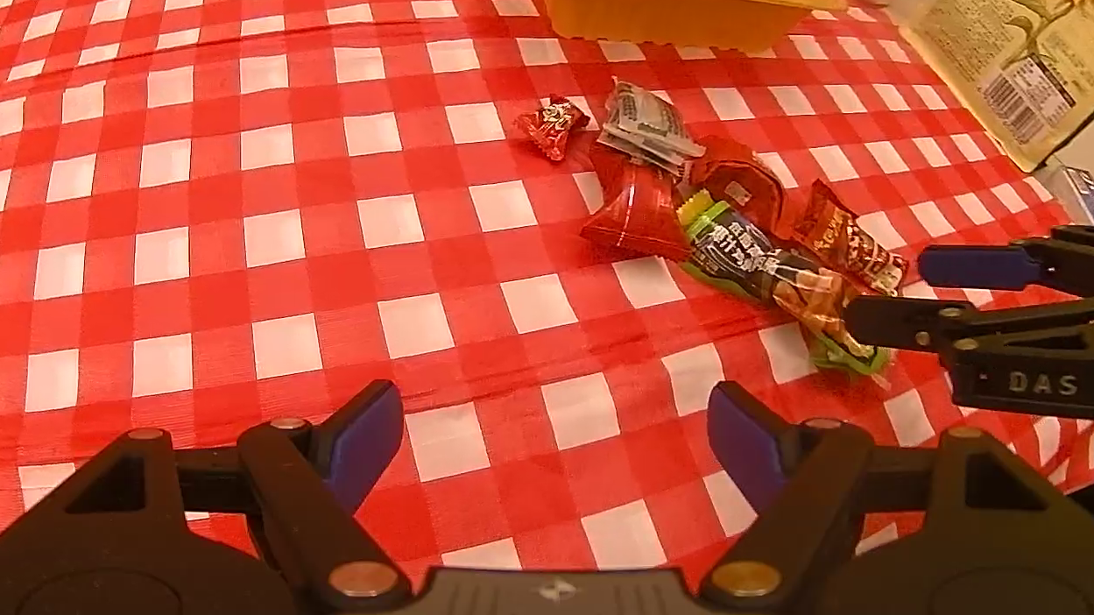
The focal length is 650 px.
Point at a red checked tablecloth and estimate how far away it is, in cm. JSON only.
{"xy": [223, 170], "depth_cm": 29.4}
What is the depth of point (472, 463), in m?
0.238
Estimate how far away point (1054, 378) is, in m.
0.142
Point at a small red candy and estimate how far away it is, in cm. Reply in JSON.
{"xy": [547, 123], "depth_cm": 33.5}
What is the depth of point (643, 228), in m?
0.297
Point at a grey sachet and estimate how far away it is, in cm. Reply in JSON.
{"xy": [644, 120], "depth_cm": 30.6}
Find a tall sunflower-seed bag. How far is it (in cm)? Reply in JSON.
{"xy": [1055, 3], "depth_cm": 40.9}
